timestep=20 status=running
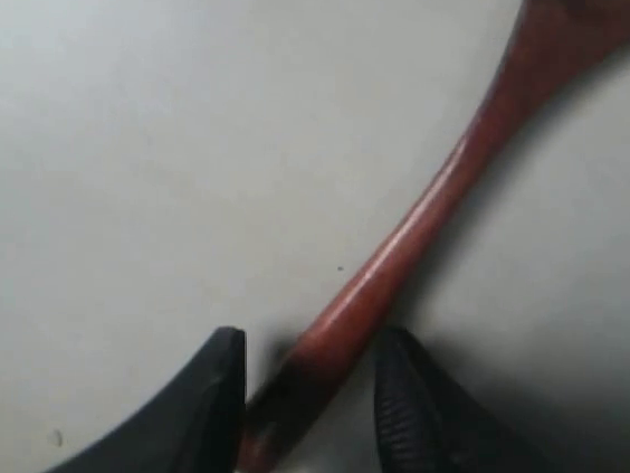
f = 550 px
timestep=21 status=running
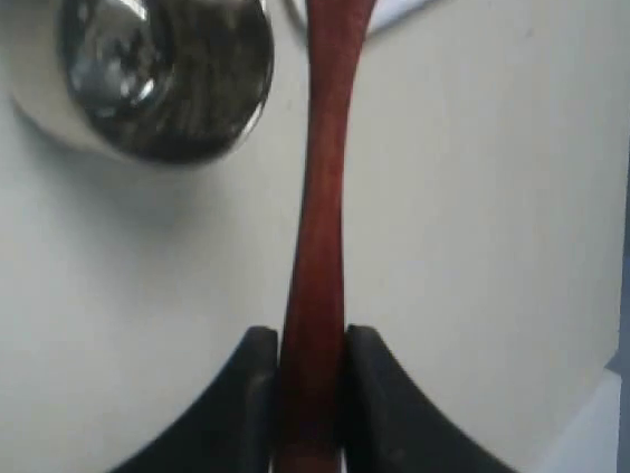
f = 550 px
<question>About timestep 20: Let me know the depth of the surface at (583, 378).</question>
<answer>About 127 millimetres.</answer>
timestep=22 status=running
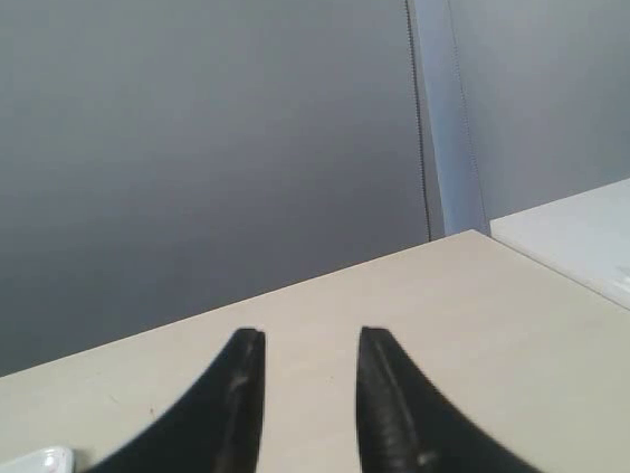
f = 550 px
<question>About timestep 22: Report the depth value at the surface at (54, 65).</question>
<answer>About 785 millimetres.</answer>
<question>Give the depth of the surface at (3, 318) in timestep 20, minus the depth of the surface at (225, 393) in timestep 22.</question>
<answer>45 millimetres.</answer>
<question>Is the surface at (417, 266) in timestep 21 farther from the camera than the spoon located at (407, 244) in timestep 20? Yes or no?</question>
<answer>Yes.</answer>
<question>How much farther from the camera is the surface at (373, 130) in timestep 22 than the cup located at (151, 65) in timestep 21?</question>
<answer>774 millimetres.</answer>
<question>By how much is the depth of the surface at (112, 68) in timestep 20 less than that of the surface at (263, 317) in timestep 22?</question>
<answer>517 millimetres.</answer>
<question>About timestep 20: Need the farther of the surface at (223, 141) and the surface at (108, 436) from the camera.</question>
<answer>The surface at (223, 141).</answer>
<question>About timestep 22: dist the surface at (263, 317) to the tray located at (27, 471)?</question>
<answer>About 266 millimetres.</answer>
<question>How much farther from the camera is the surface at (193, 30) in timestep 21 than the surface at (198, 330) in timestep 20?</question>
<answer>51 millimetres.</answer>
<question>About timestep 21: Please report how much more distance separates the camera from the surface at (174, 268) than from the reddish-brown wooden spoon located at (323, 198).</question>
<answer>About 160 millimetres.</answer>
